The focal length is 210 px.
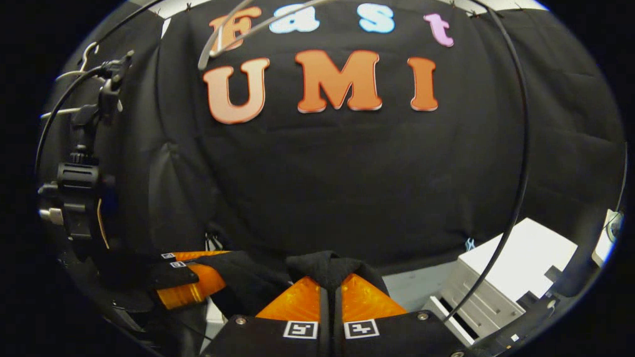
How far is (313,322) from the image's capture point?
0.068 m

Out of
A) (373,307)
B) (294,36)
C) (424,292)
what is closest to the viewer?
(373,307)

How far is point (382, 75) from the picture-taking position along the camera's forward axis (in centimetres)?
75.3

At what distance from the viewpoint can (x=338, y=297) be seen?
0.305 ft

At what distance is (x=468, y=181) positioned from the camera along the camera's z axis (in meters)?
0.921

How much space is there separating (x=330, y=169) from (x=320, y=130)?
19.3 cm

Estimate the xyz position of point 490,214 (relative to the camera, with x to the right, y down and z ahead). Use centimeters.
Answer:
(119.9, 29.6, 99.4)

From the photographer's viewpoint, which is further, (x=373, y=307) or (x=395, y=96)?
(x=395, y=96)

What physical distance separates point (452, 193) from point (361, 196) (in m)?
0.549

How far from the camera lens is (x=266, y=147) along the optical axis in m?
0.826

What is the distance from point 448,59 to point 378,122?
0.630m

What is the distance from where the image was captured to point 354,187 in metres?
0.894

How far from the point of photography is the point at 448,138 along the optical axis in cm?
84.4

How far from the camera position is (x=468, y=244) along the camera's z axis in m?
1.080

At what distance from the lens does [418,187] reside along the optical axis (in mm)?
910

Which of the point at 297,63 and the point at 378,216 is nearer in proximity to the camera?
the point at 297,63

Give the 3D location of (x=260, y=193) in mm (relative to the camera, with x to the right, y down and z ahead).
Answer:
(-266, 80, 905)

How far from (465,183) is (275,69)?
1199 mm

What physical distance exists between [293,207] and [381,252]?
0.599m

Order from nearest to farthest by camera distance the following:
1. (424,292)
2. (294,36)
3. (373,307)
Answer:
(373,307) → (294,36) → (424,292)

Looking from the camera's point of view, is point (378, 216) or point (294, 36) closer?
point (294, 36)

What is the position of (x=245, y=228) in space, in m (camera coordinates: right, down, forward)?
(-0.395, 0.311, 1.017)

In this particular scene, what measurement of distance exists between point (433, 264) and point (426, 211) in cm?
52.7
